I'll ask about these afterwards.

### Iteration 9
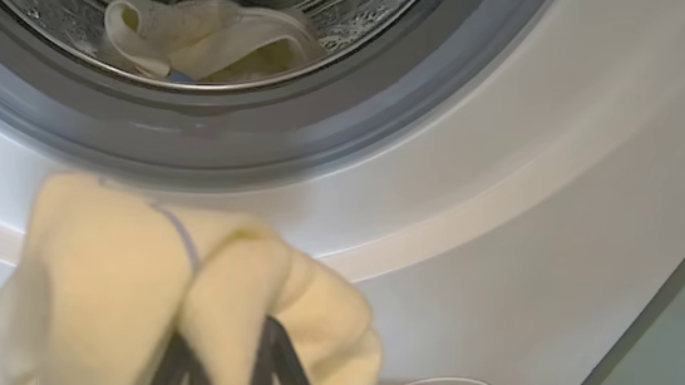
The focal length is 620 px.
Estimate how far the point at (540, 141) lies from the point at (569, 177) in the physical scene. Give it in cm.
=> Straight line: 2.4 cm.
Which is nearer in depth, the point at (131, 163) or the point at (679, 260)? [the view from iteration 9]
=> It's the point at (131, 163).

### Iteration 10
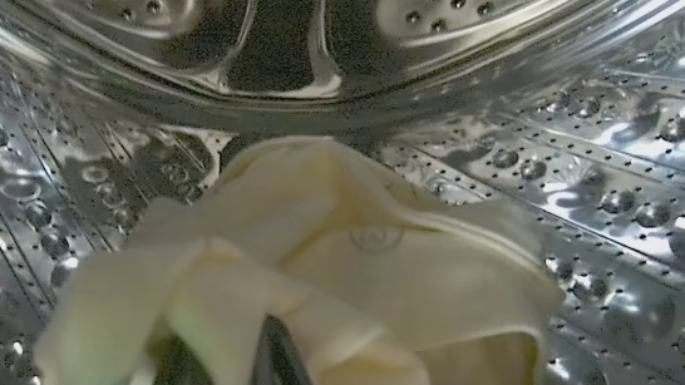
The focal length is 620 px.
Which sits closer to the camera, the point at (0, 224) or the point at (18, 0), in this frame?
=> The nearer one is the point at (0, 224).

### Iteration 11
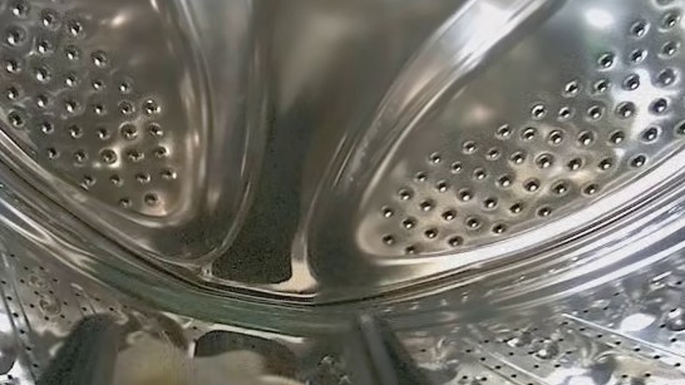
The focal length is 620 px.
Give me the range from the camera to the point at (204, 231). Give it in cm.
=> I'd say 31.9 cm.
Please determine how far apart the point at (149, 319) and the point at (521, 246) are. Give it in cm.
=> Close to 19.4 cm.

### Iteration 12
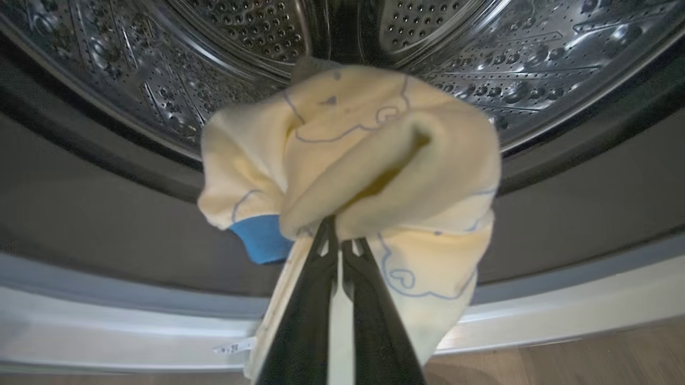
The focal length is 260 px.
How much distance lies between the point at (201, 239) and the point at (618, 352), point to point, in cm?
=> Close to 60.1 cm.
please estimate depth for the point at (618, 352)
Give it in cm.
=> Depth: 37.5 cm.
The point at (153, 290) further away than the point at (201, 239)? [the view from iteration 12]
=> nope
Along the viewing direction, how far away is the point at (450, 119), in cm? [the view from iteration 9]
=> The depth is 33.7 cm.
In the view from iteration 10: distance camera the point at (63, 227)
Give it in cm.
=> Approximately 24.4 cm.
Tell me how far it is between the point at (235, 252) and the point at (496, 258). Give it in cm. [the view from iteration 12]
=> 12.0 cm
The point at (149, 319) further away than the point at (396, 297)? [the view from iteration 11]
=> nope
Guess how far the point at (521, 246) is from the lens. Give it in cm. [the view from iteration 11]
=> Looks like 33.4 cm.
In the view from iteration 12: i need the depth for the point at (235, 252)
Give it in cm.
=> The point at (235, 252) sits about 12.6 cm away.
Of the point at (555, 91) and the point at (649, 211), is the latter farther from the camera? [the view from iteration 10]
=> nope
